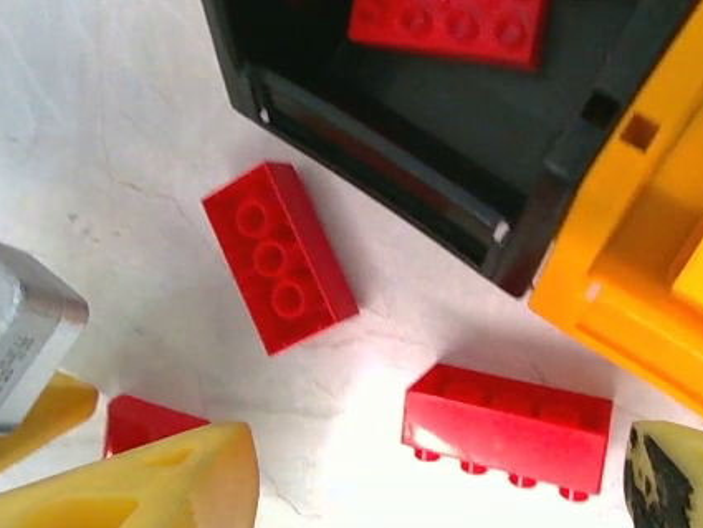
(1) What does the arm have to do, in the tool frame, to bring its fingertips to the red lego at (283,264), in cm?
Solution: 5.4 left; 4.8 down; 13.4 forward
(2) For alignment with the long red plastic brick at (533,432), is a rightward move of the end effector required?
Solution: Yes.
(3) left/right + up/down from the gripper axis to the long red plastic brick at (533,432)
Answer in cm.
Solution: 3.0 right; 7.4 down
